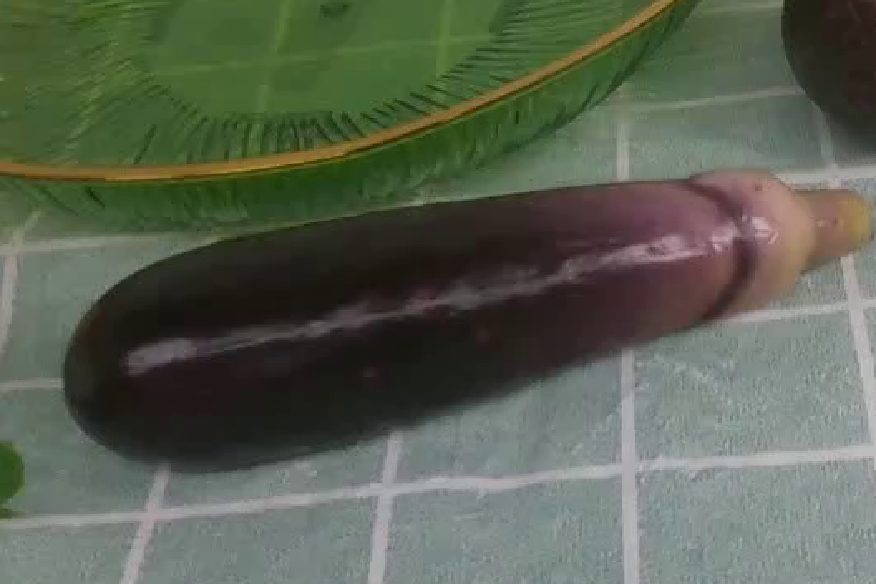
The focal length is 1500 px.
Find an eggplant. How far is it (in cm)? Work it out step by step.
Location: (294, 340)
Edge pixels: (64, 390), (873, 220)
Span in the image = √((873 - 64)² + (390 - 220)²) = 827 px
Physical span ≈ 16.8 cm
Depth = focal length · physical span / span in the image = 1500 · 16.8 / 827 = 30.5 cm
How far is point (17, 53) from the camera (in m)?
0.43
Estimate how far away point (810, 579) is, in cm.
26.6
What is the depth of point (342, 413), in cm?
29.1
